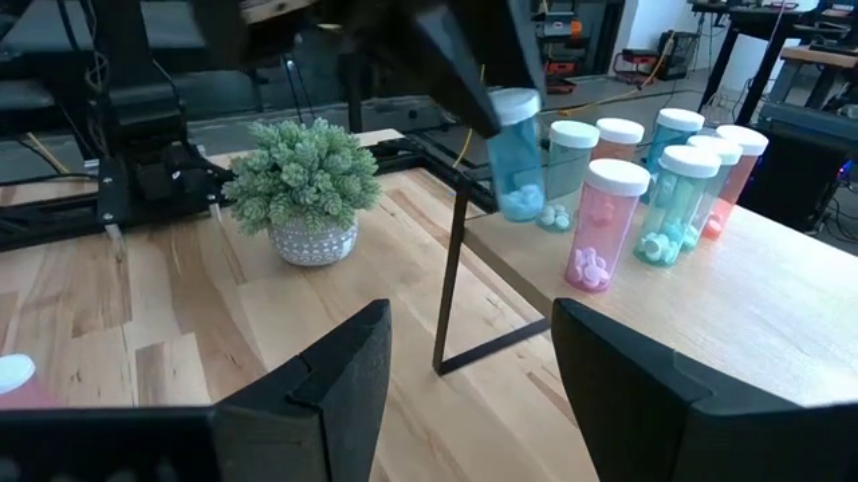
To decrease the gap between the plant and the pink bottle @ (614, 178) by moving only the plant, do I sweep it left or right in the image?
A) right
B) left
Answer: A) right
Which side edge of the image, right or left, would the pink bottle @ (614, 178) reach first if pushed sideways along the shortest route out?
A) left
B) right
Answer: B) right
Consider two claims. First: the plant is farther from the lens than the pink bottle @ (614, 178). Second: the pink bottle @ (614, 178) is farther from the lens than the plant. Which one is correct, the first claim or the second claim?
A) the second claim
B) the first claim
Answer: B) the first claim
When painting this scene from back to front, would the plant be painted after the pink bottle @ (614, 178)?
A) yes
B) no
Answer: B) no
